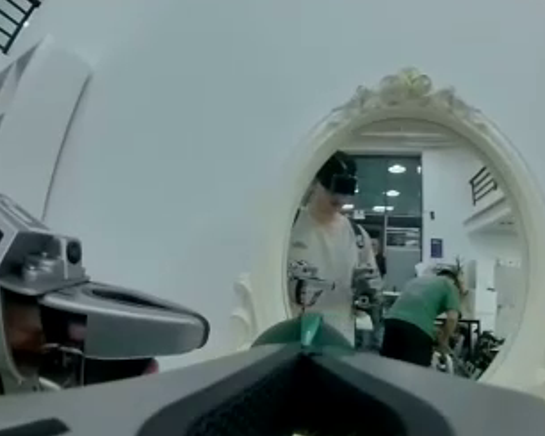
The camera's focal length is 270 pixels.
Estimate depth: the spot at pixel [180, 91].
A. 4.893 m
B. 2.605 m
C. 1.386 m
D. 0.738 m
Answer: D
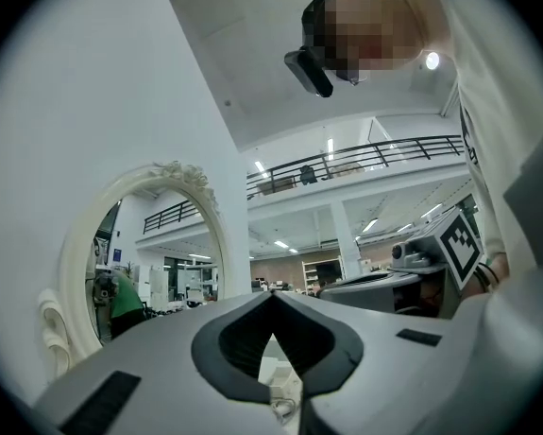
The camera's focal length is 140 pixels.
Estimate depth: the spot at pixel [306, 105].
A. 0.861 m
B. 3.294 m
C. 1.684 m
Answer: B
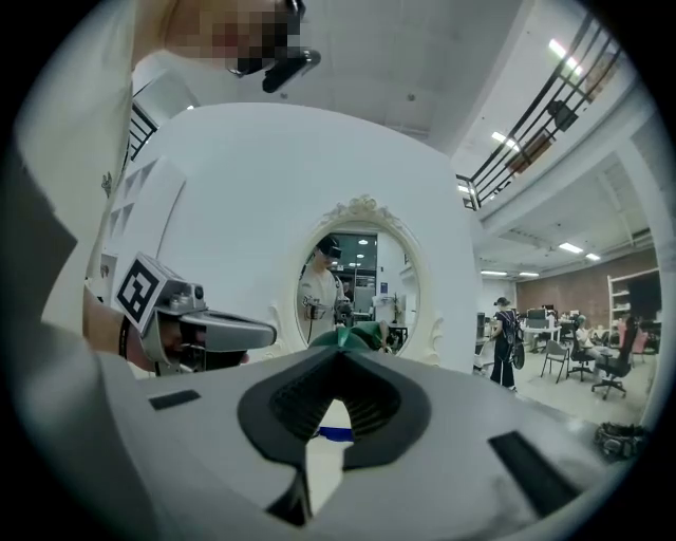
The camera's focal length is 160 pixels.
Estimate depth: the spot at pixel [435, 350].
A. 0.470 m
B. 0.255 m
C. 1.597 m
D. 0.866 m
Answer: A
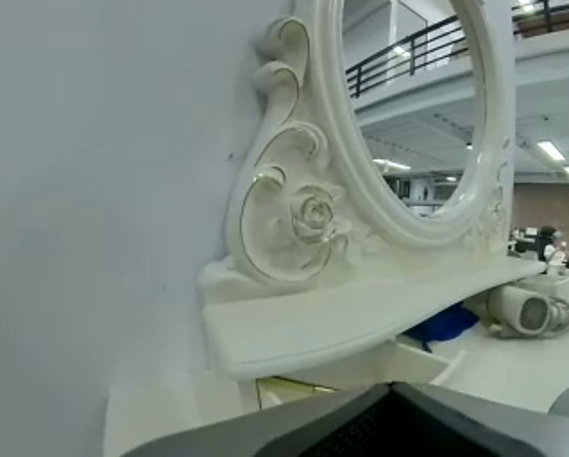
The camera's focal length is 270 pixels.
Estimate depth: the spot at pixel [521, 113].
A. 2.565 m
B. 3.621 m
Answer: A
